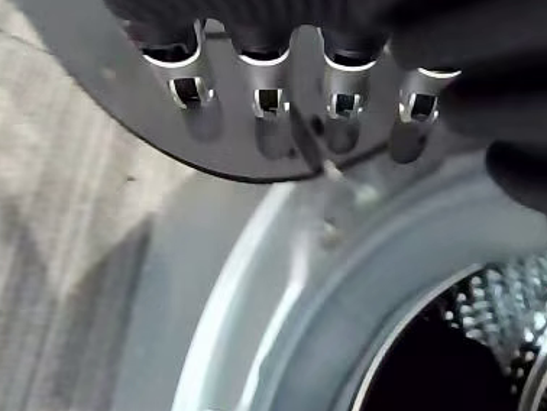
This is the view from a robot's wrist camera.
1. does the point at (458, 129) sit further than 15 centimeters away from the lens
no
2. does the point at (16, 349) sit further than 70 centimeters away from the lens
no
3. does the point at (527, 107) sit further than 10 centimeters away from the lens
no
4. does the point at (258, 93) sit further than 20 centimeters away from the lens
no
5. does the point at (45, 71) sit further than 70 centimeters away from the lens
no
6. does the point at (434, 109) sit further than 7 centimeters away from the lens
yes
